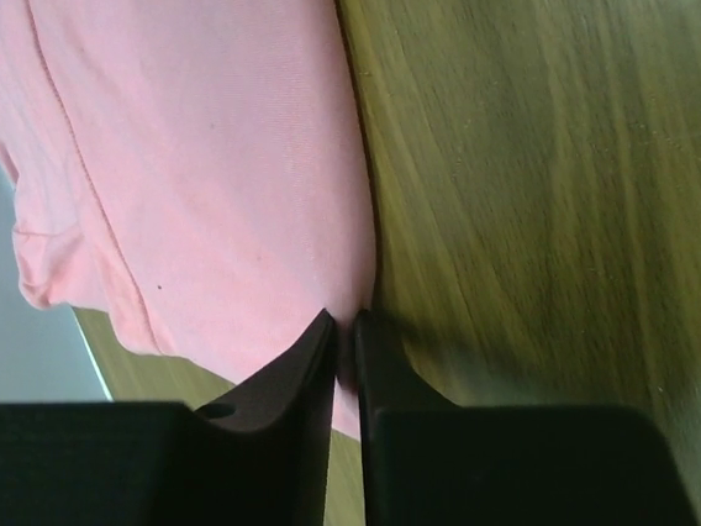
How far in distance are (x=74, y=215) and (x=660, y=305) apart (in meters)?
0.324

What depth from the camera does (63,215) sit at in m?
0.324

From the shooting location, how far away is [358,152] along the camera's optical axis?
0.423ft

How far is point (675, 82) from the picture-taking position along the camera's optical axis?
7.7 cm

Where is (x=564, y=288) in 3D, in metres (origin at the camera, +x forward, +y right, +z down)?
(0.105, 0.047, 0.006)

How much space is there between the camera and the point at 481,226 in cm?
11.4

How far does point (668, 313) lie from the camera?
3.61 inches

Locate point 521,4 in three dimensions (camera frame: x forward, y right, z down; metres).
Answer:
(0.090, 0.032, -0.049)

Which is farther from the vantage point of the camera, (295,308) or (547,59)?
(295,308)

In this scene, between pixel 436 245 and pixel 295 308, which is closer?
pixel 436 245

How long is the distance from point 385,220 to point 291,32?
55mm

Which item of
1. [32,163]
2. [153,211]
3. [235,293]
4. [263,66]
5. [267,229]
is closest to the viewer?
[263,66]

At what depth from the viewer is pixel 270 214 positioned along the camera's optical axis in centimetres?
15.8

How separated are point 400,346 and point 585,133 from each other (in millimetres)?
83

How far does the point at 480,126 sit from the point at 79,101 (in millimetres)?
203

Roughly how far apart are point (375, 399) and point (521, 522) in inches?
2.05

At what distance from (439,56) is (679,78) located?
0.154 ft

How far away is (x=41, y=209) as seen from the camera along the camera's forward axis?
1.146 feet

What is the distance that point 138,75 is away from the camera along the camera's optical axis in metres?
0.186

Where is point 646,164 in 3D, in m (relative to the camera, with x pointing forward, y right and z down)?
(0.085, 0.053, -0.018)

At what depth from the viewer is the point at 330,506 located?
0.734 feet

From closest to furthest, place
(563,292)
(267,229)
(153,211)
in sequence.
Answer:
1. (563,292)
2. (267,229)
3. (153,211)

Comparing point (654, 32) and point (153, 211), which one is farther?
point (153, 211)
